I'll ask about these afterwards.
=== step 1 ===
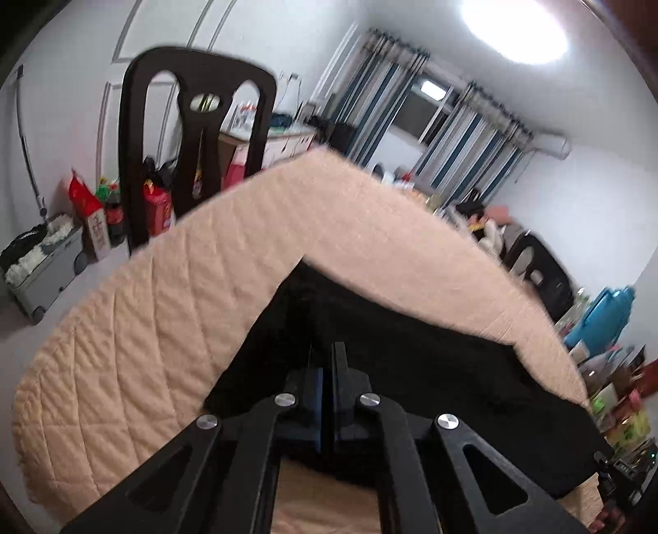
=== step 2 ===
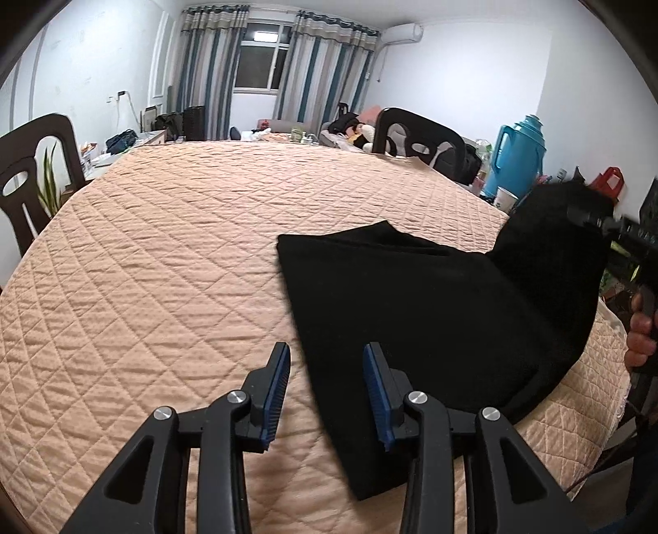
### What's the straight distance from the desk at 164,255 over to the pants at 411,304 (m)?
Around 0.214m.

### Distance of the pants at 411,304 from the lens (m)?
Around 0.190m.

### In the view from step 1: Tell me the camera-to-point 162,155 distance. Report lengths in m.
Around 1.181m.

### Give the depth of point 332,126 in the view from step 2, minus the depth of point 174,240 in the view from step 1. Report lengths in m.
2.818m.

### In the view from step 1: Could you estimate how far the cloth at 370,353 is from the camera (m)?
Around 0.185m.

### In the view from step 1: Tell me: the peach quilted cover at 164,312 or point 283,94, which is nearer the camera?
The peach quilted cover at 164,312.

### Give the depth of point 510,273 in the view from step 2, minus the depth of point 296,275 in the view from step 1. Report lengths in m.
0.040m.

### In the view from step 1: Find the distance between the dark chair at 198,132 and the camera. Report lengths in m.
Around 0.394m.

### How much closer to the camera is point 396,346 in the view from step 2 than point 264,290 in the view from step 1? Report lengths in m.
0.036m.

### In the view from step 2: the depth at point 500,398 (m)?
Around 0.131m.

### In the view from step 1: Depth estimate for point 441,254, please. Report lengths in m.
Around 0.450m.

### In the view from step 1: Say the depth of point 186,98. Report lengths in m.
Around 0.320m.

